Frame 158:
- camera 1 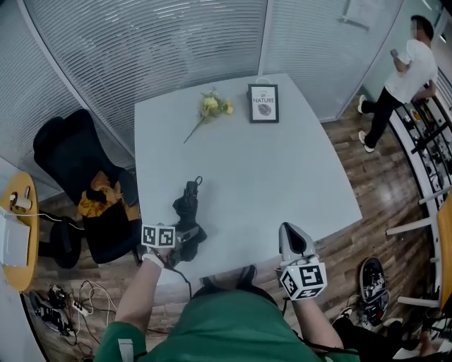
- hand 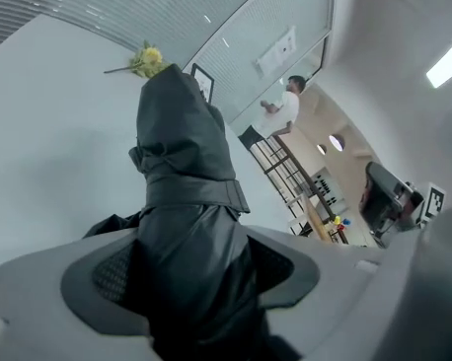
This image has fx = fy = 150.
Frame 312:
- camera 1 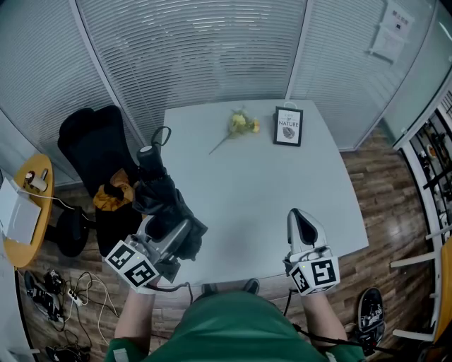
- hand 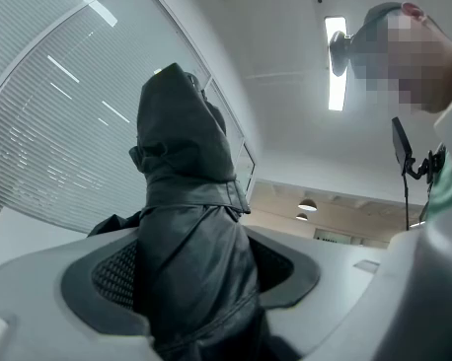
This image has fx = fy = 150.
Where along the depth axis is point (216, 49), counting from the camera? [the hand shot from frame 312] About 130.2 cm.
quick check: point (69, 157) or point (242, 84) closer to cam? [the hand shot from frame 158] Point (69, 157).
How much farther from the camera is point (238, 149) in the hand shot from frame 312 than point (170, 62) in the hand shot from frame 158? 156.9 cm.
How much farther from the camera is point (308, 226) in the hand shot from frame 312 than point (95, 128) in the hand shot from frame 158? 621.5 cm.
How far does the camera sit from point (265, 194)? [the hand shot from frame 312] About 672.4 cm.
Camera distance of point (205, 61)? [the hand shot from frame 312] About 115.9 cm.
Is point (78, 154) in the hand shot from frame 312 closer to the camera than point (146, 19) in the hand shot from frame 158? No.
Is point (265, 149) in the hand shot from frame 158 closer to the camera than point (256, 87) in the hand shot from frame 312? No.
